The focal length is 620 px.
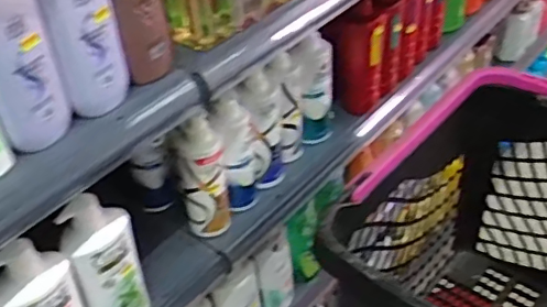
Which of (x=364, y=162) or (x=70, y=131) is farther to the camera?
(x=364, y=162)

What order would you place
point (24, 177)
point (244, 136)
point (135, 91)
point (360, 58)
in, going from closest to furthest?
point (24, 177) < point (135, 91) < point (244, 136) < point (360, 58)

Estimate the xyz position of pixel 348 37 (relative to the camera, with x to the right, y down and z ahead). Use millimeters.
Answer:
(139, -214, 1159)

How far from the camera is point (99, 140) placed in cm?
72.0

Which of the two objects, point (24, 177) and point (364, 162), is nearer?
point (24, 177)

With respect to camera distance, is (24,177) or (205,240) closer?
(24,177)

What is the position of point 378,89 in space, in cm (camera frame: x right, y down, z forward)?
(21.9, -13.4, 130.8)

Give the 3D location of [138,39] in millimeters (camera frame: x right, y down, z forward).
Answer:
(-161, -136, 745)

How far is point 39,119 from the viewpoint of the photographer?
0.65m

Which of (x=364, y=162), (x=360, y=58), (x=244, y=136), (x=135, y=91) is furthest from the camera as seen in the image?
(x=364, y=162)

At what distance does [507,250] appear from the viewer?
133.7 cm

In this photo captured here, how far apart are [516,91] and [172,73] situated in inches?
26.40

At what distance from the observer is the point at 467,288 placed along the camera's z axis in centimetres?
133.6

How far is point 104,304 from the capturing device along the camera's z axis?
0.83 metres

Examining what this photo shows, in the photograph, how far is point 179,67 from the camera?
805mm

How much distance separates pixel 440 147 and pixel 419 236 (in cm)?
18.1

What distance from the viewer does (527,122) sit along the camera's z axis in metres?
1.18

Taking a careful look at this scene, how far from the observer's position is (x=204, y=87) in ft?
2.56

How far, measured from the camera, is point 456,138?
1.23 metres

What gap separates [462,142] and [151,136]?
70.0 centimetres

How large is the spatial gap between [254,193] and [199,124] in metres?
0.21

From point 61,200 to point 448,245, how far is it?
913mm

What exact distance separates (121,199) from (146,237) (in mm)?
84
